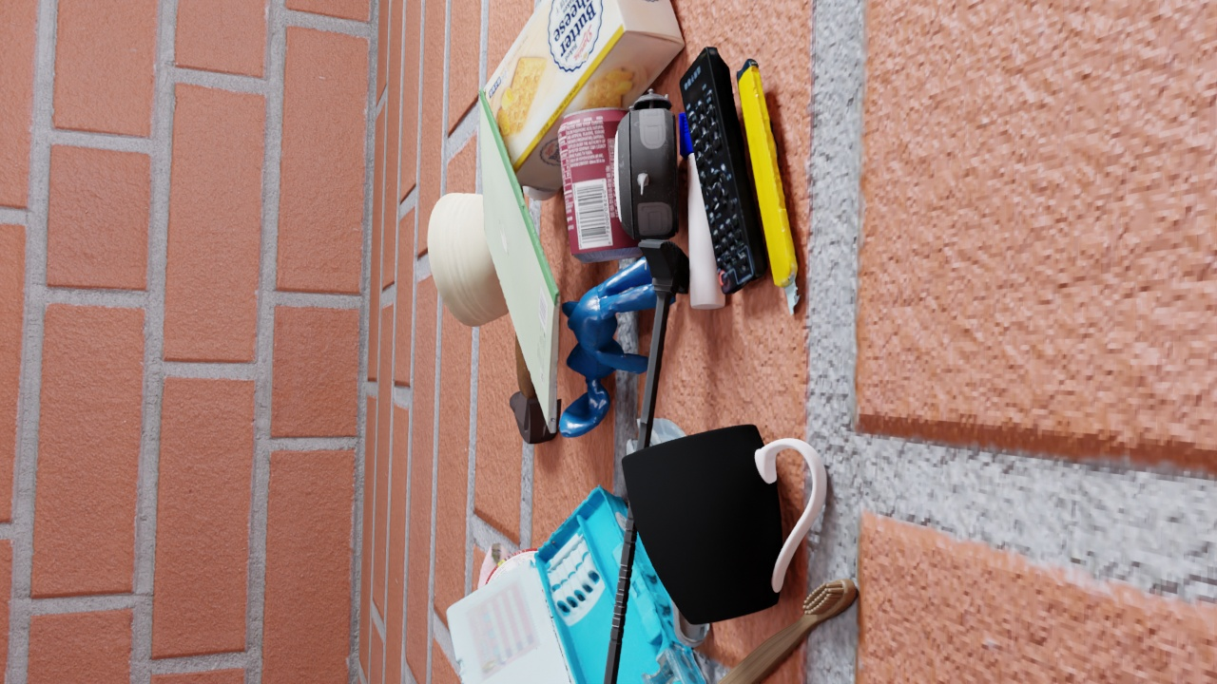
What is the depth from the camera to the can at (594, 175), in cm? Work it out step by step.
Opposite edges: (589, 110), (605, 262)
True span across the line of sight ≈ 12.0 cm
Span in the image = √((605 - 589)² + (262 - 110)²) = 153 px
Focal length ≈ 870 px
Depth = focal length × true span / span in the image = 870 × 12.0 / 153 = 68.2 cm
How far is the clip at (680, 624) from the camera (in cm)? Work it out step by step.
Opposite edges: (656, 417), (686, 646)
True span across the line of sight ≈ 15.8 cm
Span in the image = √((686 - 656)² + (646 - 417)²) = 231 px
Depth = focal length × true span / span in the image = 870 × 15.8 / 231 = 59.5 cm
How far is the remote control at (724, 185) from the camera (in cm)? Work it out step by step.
Opposite edges: (699, 54), (747, 283)
True span across the line of sight ≈ 14.8 cm
Span in the image = √((747 - 699)² + (283 - 54)²) = 234 px
Depth = focal length × true span / span in the image = 870 × 14.8 / 234 = 55.0 cm
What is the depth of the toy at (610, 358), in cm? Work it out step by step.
Opposite edges: (644, 257), (562, 436)
True span across the line of sight ≈ 15.7 cm
Span in the image = √((644 - 562)² + (436 - 257)²) = 197 px
Depth = focal length × true span / span in the image = 870 × 15.7 / 197 = 69.3 cm
